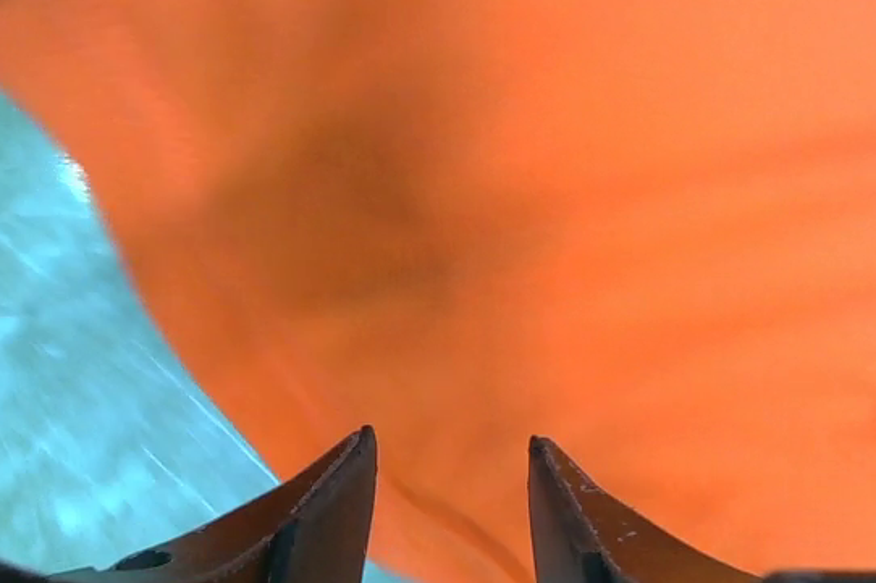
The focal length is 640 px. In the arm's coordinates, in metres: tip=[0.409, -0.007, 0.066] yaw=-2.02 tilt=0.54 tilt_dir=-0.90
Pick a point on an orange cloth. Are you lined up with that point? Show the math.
Orange cloth: pixel (666, 228)
Where the gripper would land: (411, 357)
Offset right in the image ≈ 0.086 m
Offset up in the image ≈ 0.038 m
Image right, in the arm's axes = (cos(yaw), sin(yaw)) = (cos(-2.02), sin(-2.02)) = (-0.434, -0.901)
Image up, in the arm's axes = (-sin(yaw), cos(yaw)) = (0.901, -0.434)
Move = offset right × image right + offset up × image up = 0.086 × (-0.434, -0.901) + 0.038 × (0.901, -0.434) = (-0.003, -0.094) m
Goal = tip + move = (0.409, -0.007) + (-0.003, -0.094) = (0.406, -0.101) m
Distance to move = √((-0.003)² + (-0.094)²) = 0.094 m
Lined up (within 0.02 m)? 0.094 ≥ 0.02, so no
